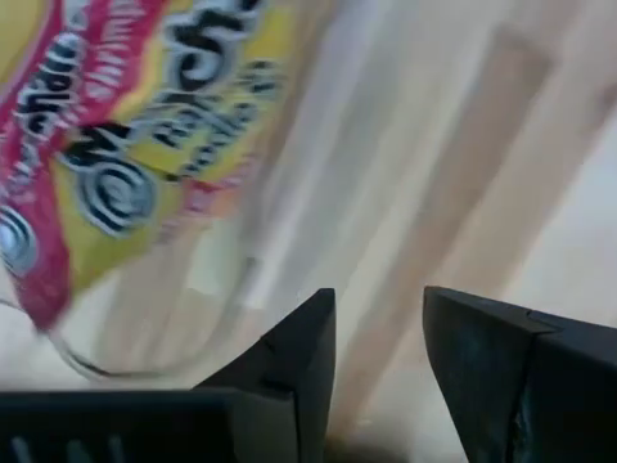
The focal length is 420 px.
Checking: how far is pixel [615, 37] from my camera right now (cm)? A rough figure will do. 18 cm.
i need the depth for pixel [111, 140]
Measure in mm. 133 mm.
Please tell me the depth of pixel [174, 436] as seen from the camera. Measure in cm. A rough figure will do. 4 cm.
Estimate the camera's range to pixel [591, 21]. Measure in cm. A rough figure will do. 18 cm.
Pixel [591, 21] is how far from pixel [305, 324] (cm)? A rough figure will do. 20 cm.
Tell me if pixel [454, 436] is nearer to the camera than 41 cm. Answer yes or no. Yes.
